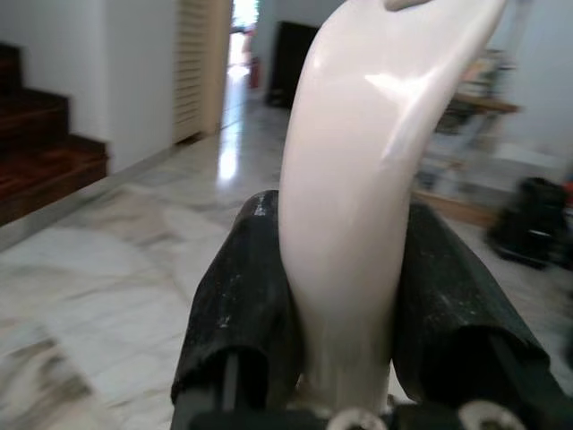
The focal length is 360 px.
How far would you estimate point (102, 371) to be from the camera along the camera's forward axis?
885mm

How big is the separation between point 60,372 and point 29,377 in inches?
2.48

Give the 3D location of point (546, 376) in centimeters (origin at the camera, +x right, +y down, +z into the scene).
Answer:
(5.0, 3.2, 7.0)

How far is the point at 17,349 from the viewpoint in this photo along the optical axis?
896 millimetres

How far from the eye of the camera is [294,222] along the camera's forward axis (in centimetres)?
5.8

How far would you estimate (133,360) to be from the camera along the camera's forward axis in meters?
0.923

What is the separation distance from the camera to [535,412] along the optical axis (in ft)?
0.274

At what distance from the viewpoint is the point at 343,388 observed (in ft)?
0.221

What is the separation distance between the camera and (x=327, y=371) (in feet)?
0.214

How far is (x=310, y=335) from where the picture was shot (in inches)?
2.44

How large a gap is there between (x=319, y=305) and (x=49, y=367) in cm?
106.8

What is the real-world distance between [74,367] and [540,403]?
3.471 feet

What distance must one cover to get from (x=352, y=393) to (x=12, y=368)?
1093 mm

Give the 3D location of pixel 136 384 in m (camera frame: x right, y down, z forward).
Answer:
(-0.372, 0.423, 0.872)

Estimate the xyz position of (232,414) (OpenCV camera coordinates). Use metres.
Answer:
(-0.010, 0.036, 0.064)

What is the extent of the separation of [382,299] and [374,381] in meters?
0.021

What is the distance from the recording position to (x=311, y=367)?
6.6 centimetres
